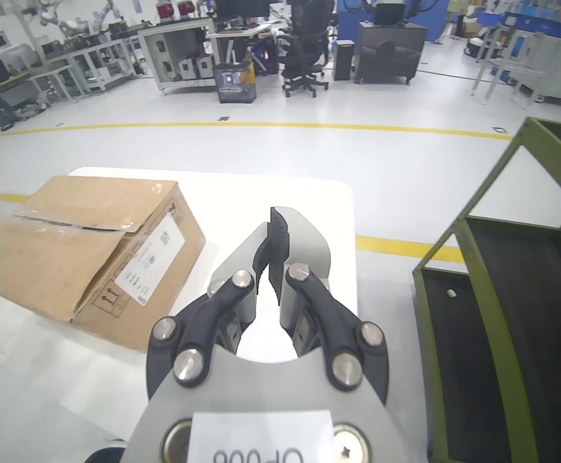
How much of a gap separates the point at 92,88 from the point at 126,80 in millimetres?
682

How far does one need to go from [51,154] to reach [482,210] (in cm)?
411.0

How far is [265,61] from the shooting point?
3413 millimetres

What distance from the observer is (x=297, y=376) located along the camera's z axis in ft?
0.183

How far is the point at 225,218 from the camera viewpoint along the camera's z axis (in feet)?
1.672

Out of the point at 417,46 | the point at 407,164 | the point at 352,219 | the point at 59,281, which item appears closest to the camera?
the point at 59,281

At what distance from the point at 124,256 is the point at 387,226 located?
4.271 feet

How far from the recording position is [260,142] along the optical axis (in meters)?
2.004

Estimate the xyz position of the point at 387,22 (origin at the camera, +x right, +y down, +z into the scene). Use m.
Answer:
(1.504, -2.610, 2.484)

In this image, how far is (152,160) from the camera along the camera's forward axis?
194.2 centimetres

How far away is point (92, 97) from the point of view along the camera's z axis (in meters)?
3.595

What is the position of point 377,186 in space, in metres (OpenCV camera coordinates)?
(0.747, -0.255, 1.470)

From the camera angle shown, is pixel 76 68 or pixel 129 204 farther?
pixel 76 68

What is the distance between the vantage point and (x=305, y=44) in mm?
2438

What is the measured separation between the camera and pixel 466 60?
3.688 meters

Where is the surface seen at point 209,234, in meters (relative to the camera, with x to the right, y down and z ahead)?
(-0.145, 0.027, 0.479)

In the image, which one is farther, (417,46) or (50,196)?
(417,46)

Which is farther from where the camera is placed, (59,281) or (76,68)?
(76,68)

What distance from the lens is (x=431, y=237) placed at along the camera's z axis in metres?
1.148

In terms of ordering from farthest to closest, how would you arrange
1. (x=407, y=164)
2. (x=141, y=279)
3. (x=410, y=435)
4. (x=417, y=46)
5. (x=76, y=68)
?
(x=76, y=68)
(x=417, y=46)
(x=407, y=164)
(x=410, y=435)
(x=141, y=279)

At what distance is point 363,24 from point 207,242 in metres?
3.659

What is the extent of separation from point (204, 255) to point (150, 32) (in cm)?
376.8

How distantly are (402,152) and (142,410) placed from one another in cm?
214.3
